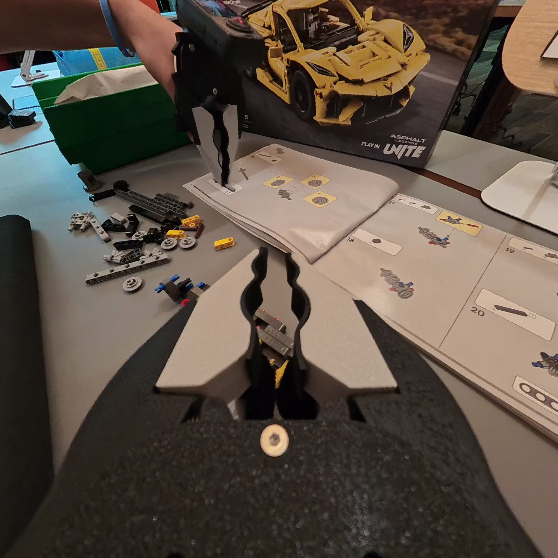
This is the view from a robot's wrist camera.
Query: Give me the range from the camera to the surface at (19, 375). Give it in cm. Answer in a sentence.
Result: Relative to the camera, the surface at (19, 375) sits at a depth of 17.9cm.
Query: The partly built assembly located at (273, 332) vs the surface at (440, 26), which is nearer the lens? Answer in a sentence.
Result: Looking at the partly built assembly located at (273, 332) and the surface at (440, 26), what sits nearer the lens is the partly built assembly located at (273, 332).
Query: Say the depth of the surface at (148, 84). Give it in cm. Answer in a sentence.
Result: Relative to the camera, the surface at (148, 84) sits at a depth of 38.3cm.
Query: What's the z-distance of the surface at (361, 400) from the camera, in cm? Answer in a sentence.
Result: The range from the camera to the surface at (361, 400) is 6.1cm.
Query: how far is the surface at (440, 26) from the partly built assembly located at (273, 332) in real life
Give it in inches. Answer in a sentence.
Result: The Euclidean distance from the partly built assembly located at (273, 332) to the surface at (440, 26) measures 15.1in.
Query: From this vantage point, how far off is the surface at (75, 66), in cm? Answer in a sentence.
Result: Seen from the camera, the surface at (75, 66) lies at a depth of 81.2cm.
